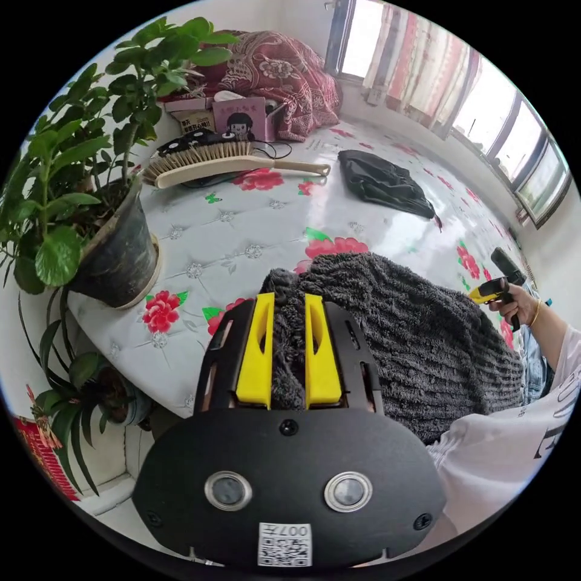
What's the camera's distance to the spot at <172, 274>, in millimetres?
297 millimetres
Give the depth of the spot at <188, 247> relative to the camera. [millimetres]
322 millimetres
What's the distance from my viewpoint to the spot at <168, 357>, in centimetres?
23.1 centimetres
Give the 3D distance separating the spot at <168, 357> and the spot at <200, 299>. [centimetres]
11.9 centimetres
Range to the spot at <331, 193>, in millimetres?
434 millimetres
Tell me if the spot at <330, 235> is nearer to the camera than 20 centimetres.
no
